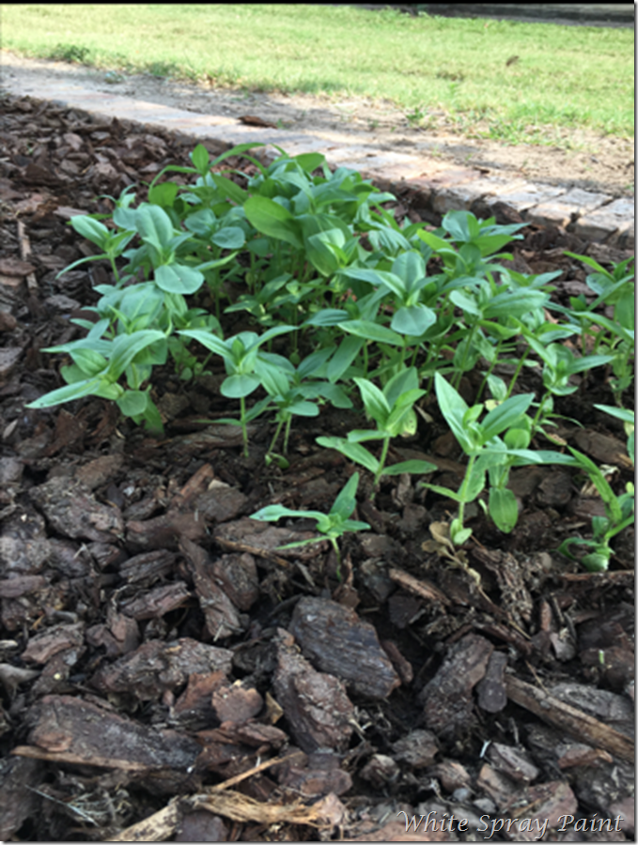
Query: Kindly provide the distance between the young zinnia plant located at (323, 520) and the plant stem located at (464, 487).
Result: 75 millimetres
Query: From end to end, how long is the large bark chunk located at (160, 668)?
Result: 69 millimetres
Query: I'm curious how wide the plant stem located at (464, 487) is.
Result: 3 millimetres
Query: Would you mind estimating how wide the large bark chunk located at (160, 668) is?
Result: 25 millimetres
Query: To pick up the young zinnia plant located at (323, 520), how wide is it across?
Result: 60 millimetres
